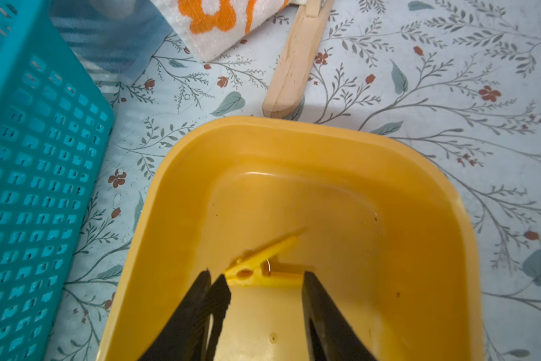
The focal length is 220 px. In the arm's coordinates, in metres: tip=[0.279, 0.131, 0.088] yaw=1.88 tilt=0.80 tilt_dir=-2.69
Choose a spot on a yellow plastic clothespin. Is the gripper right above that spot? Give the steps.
Yellow plastic clothespin: at (251, 271)
Going straight down, the gripper lands at: (271, 267)
Error right in the image ~ -0.014 m
Error up in the image ~ -0.002 m
Image right, in the arm's axes = (cos(yaw), sin(yaw)) = (cos(1.88), sin(1.88)) = (-0.304, 0.953)
Image up, in the arm's axes = (-sin(yaw), cos(yaw)) = (-0.953, -0.304)
Move = error right * image right + error up * image up = -0.014 * (-0.304, 0.953) + (-0.002) * (-0.953, -0.304) = (0.006, -0.013) m
Target = tip + move = (0.279, 0.131) + (0.006, -0.013) = (0.285, 0.118) m
Distance to move = sqrt(0.006**2 + (-0.013)**2) = 0.014 m
Lined up (within 0.02 m)? 0.014 < 0.02, so yes
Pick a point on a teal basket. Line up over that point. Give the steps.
Teal basket: at (28, 114)
Going straight down, the gripper lands at: (271, 267)
Error right in the image ~ -0.134 m
Error up in the image ~ 0.082 m
Image right, in the arm's axes = (cos(yaw), sin(yaw)) = (cos(1.88), sin(1.88)) = (-0.304, 0.953)
Image up, in the arm's axes = (-sin(yaw), cos(yaw)) = (-0.953, -0.304)
Move = error right * image right + error up * image up = -0.134 * (-0.304, 0.953) + 0.082 * (-0.953, -0.304) = (-0.037, -0.153) m
Target = tip + move = (0.279, 0.131) + (-0.037, -0.153) = (0.242, -0.022) m
Distance to move = sqrt((-0.037)**2 + (-0.153)**2) = 0.157 m
Lined up to begin with (within 0.02 m)? 0.157 >= 0.02, so no
